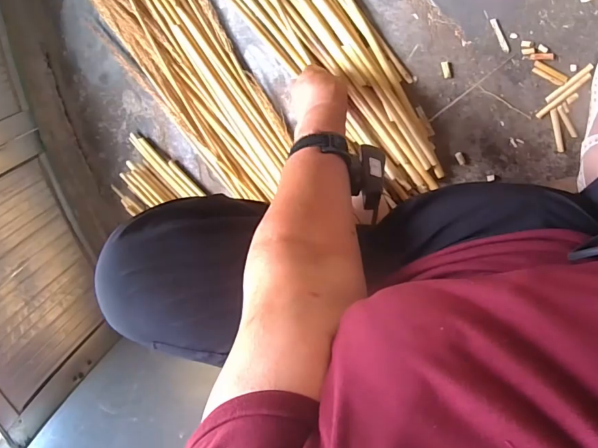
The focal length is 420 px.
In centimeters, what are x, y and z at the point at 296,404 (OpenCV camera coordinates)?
(-0.4, 8.9, 19.5)

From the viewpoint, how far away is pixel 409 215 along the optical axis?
1.244 ft

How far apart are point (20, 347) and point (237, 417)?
0.839m

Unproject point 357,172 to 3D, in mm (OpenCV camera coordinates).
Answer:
(61, -54, 435)

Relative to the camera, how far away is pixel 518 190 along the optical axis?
0.329 m

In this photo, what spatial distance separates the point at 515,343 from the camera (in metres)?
0.166

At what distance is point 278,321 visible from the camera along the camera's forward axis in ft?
0.813

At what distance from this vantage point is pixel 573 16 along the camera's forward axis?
44.3cm

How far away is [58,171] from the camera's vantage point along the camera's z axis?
91.1 centimetres

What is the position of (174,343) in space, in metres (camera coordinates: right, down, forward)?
(-0.125, 0.112, 0.386)

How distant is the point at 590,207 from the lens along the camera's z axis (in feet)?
1.009

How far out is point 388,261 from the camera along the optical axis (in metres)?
0.360

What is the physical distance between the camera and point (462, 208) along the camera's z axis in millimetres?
347
